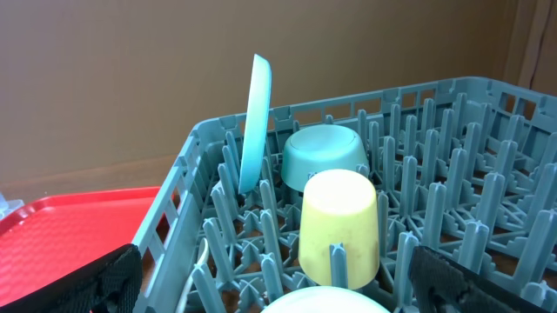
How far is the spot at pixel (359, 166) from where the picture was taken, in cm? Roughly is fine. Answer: 34 centimeters
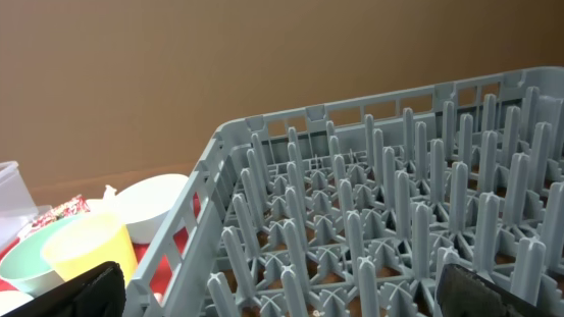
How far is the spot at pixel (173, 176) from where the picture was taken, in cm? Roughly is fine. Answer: 49 centimeters
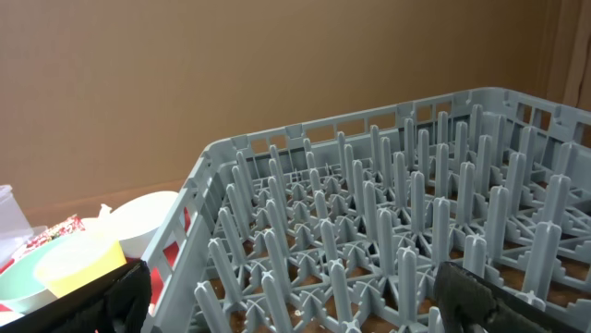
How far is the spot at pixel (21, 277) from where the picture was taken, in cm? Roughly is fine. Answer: 38 centimeters
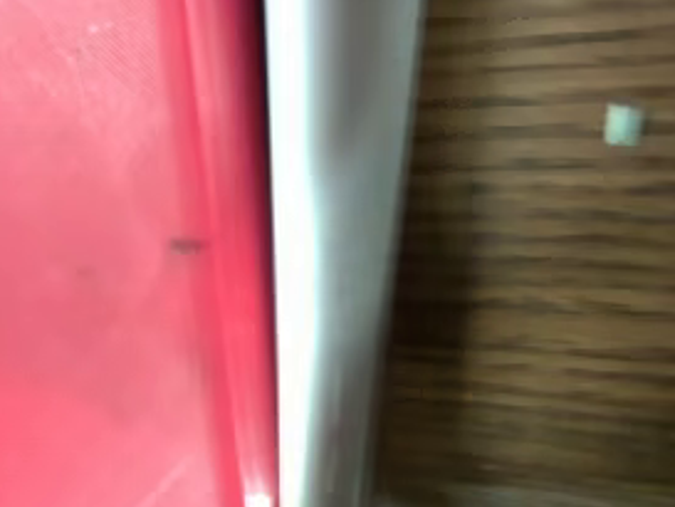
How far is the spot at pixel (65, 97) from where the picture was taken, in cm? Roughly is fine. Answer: 10 centimeters
